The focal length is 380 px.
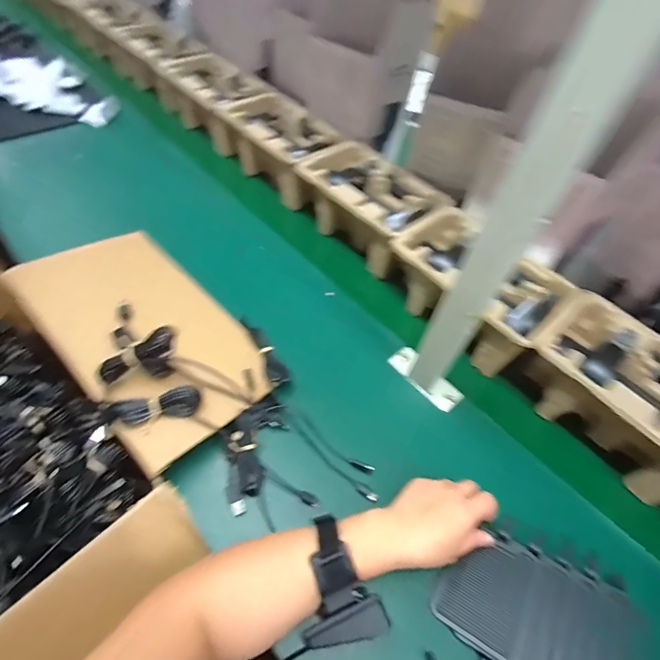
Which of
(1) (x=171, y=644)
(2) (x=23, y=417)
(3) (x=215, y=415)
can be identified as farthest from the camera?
(2) (x=23, y=417)

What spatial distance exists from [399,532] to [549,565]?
162mm

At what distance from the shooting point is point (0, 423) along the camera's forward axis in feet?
1.592

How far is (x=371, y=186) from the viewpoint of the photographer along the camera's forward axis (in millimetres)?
655

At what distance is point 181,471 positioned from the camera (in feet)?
1.295

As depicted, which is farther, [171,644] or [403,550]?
[403,550]

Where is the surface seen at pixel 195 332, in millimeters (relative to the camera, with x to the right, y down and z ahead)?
(-229, 5, 653)

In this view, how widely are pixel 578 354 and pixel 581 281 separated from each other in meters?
0.280

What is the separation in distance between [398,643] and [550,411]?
32.2cm

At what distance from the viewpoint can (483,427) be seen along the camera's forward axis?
53.4cm

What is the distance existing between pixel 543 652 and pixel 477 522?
0.116 meters

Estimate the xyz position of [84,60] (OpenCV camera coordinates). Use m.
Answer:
(-0.616, -0.676, 0.964)

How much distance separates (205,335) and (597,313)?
1.931 feet

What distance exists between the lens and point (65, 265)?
1.643ft

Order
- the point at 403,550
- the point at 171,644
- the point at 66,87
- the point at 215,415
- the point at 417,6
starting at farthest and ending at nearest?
the point at 66,87 > the point at 417,6 > the point at 215,415 > the point at 403,550 > the point at 171,644

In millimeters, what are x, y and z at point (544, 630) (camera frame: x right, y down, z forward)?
(196, 274, 351)

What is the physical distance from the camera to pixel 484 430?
53.1 centimetres

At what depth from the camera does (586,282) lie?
0.663 meters

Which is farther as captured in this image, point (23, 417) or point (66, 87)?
point (66, 87)

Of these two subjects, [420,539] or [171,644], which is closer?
[171,644]

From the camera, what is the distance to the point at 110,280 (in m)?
0.532

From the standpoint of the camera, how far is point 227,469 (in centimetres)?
41.7

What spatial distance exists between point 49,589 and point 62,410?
25.9 centimetres
